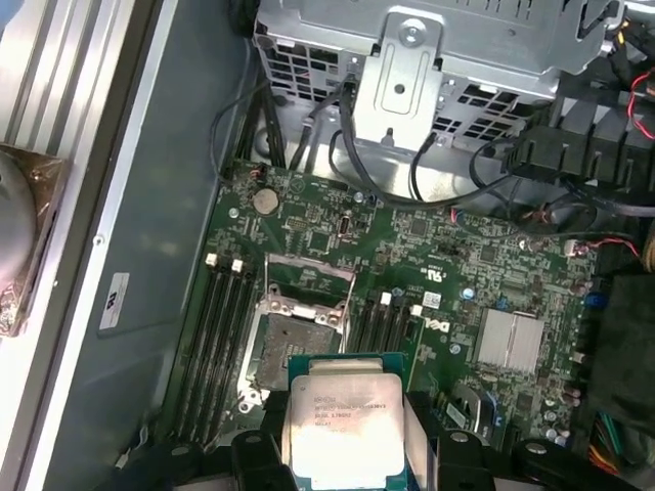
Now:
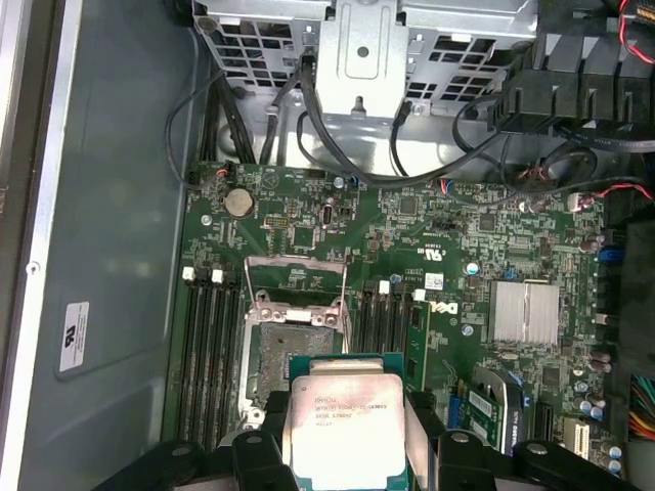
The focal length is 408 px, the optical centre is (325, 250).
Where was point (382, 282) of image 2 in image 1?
[384, 294]
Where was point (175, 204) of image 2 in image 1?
[208, 194]
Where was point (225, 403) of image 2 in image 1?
[226, 381]
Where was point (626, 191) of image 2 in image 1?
[618, 246]
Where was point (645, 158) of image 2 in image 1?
[639, 220]
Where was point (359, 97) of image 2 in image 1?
[390, 129]
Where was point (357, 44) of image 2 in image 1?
[396, 81]
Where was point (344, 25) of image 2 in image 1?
[386, 62]
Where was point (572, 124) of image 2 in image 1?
[576, 179]
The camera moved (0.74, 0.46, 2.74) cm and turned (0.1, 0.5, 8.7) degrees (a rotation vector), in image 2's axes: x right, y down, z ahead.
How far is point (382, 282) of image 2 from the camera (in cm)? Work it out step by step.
In image 1: (384, 294)
Lens distortion: small
Corrected for the turn = (384, 294) rotated by (-0.1, -0.5, -8.7) degrees = (386, 286)
Disparity in x = 386 - 382 = 4 px, too small to triangulate
Depth by eye ~ 27.4 cm
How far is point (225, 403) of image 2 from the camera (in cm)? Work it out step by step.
In image 1: (226, 381)
Lens distortion: small
Corrected for the turn = (226, 381) rotated by (-0.1, -0.5, -8.7) degrees = (243, 396)
Disparity in x = 243 - 225 = 18 px
Pixels from centre = 243 - 325 = -82 px
Depth = (focal length * move right - pixels from centre * move ahead) / disparity = (408 * 0.74 - (-82) * 2.74) / 18 = (301.92 - (-224.68)) / 18 = 526.6 / 18 = 29.3 cm
